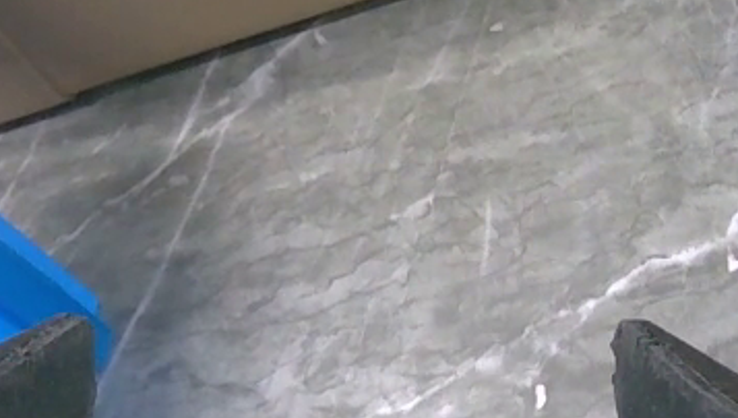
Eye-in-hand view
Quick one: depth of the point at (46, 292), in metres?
The point at (46, 292) sits about 0.303 m away.
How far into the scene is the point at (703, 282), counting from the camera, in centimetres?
Its depth is about 27.2 cm.
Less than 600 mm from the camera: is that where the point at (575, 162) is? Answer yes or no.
Yes
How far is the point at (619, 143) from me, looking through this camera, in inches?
Somewhere near 12.1 in.
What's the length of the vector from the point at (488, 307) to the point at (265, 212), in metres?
Roughly 0.099 m in a straight line.
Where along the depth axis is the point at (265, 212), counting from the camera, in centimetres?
About 34.4 cm.
